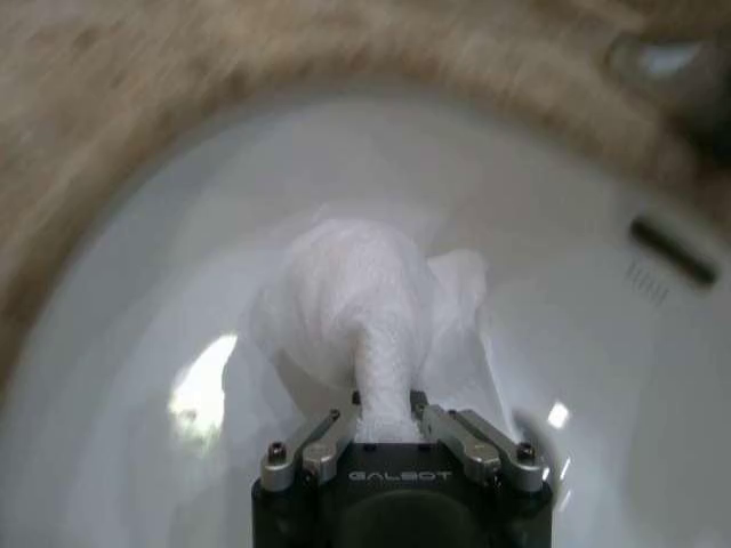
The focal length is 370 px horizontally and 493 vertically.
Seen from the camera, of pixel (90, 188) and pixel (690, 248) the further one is pixel (690, 248).
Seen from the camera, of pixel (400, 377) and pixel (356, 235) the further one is pixel (356, 235).
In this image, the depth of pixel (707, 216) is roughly 21 cm.
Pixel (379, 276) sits 19 cm from the camera.
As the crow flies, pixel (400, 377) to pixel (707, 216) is 19 cm.
